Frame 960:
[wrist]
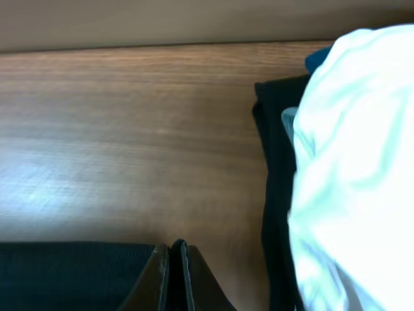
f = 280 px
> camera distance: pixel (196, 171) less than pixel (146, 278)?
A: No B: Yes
A
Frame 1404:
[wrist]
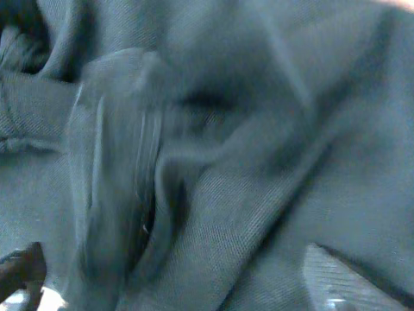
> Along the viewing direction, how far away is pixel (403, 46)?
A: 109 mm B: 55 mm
A
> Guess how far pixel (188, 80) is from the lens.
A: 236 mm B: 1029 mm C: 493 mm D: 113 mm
D
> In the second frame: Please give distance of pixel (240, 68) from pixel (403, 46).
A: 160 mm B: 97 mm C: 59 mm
C
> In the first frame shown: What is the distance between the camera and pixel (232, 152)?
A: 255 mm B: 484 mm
A
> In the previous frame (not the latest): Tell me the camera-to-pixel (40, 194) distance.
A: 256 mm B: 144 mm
A
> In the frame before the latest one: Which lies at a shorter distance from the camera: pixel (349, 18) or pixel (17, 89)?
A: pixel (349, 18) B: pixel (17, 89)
A
